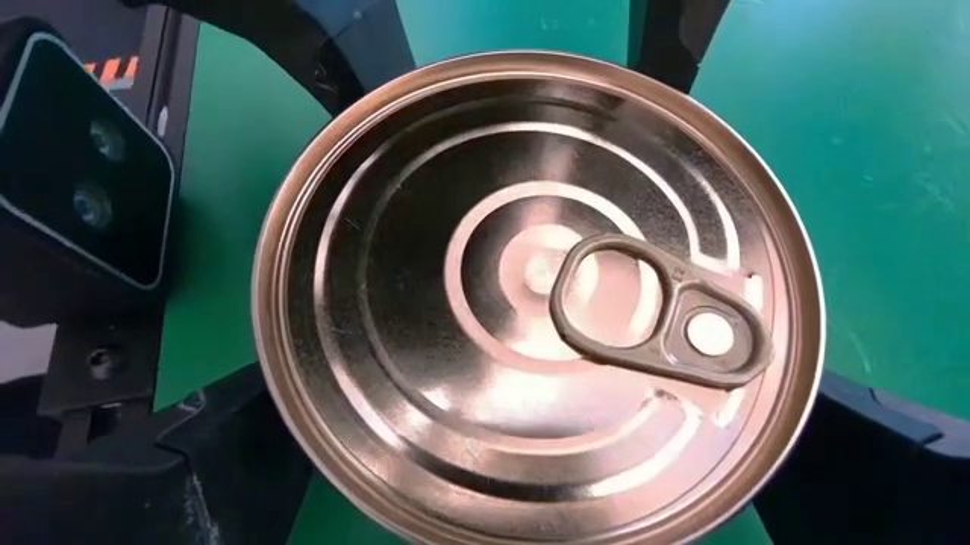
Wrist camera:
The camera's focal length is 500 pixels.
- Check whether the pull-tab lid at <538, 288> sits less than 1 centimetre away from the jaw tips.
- No
